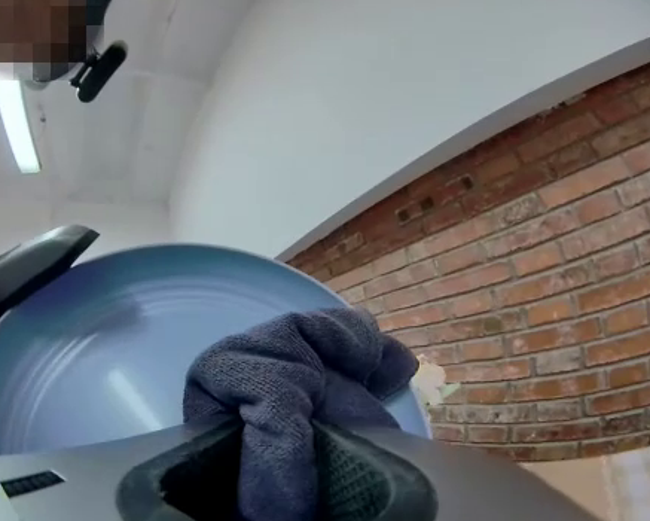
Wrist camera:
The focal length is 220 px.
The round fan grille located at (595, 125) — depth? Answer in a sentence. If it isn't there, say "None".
None
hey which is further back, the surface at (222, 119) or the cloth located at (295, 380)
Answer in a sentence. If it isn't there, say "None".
Between the surface at (222, 119) and the cloth located at (295, 380), the more distant from the lens is the surface at (222, 119).
